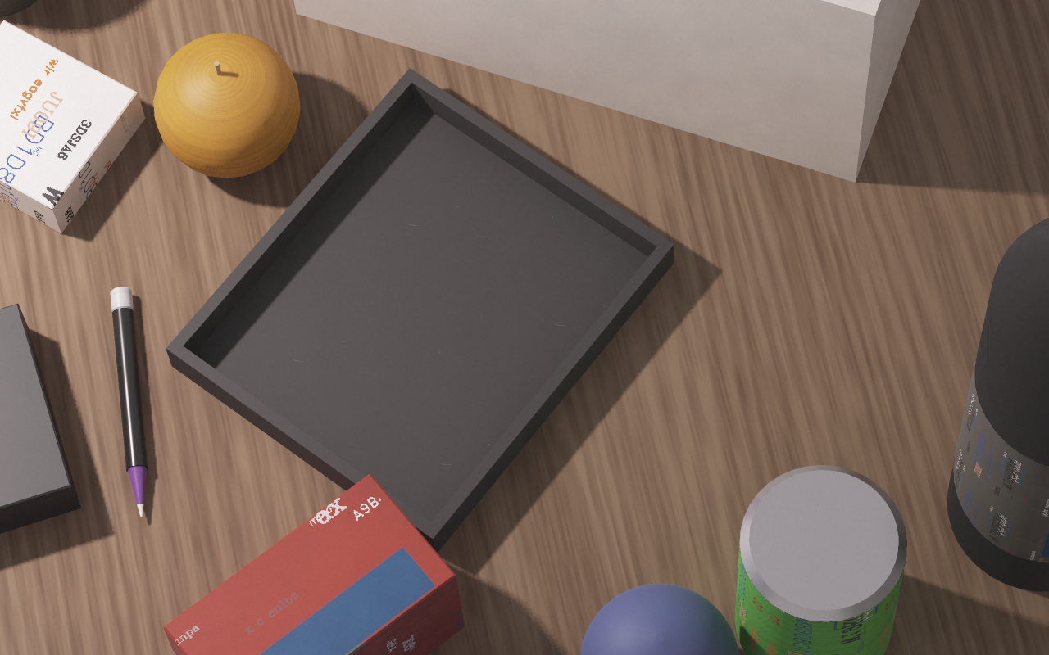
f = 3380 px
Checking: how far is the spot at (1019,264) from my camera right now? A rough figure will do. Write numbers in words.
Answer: One hundred thirty-nine centimetres
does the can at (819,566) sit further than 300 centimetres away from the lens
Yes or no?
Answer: No
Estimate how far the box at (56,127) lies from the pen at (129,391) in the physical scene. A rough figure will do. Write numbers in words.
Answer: Fourteen centimetres
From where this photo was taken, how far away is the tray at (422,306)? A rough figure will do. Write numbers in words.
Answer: One hundred sixty-seven centimetres
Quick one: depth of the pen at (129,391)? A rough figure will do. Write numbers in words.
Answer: One hundred sixty-four centimetres
